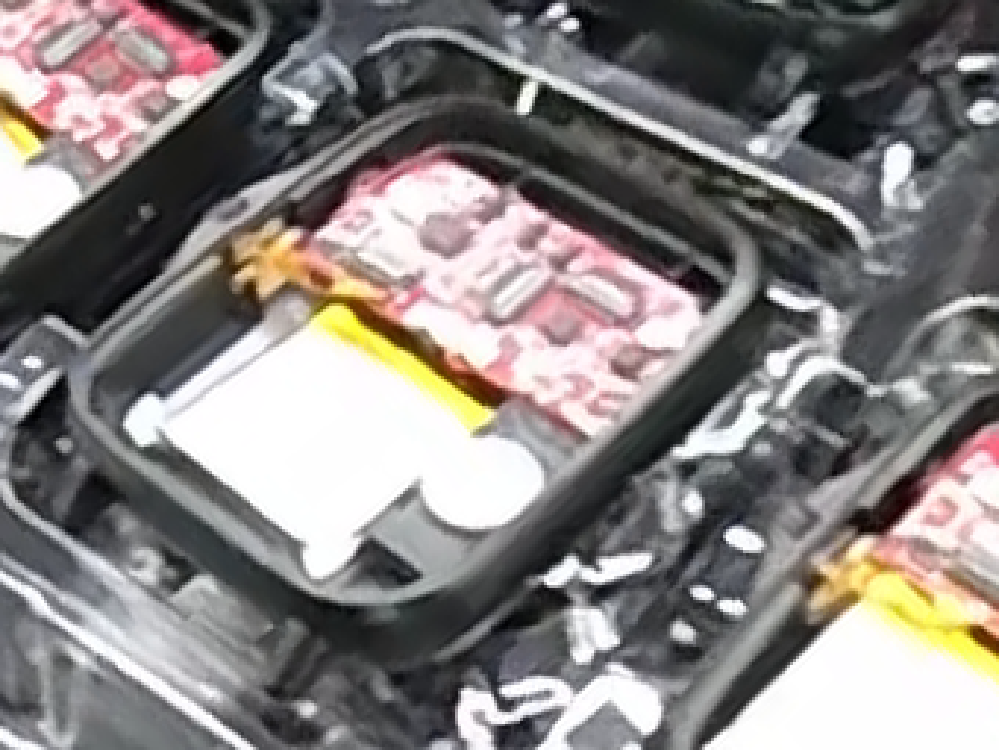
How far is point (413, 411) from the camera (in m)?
0.145
